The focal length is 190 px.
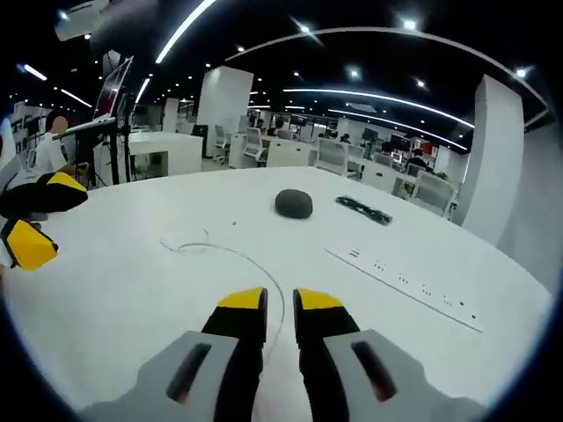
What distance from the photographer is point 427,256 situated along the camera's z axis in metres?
0.272

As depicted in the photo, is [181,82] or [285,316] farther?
[181,82]

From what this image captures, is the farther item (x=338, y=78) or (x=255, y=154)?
(x=338, y=78)

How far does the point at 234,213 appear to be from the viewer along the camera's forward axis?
32.2cm

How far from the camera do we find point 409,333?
0.409ft

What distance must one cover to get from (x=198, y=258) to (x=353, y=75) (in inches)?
184.57

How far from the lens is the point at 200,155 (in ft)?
5.922

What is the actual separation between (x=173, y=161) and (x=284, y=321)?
1.939 m

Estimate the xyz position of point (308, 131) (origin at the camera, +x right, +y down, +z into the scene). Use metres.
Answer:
(0.767, -2.136, 4.745)

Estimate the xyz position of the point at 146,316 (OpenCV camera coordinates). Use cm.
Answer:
(-11.5, 9.2, 10.9)

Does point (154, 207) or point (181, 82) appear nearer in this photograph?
point (154, 207)

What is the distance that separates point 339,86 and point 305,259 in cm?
531.6

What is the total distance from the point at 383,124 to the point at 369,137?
2.215ft

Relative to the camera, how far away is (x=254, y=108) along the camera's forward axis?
194.57 inches

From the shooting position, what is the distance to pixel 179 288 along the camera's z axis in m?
0.151

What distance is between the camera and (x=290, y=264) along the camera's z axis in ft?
0.720

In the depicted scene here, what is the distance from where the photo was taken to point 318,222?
339mm

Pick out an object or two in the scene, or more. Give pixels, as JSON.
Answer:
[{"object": "thin white earphone cable", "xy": [230, 250]}]
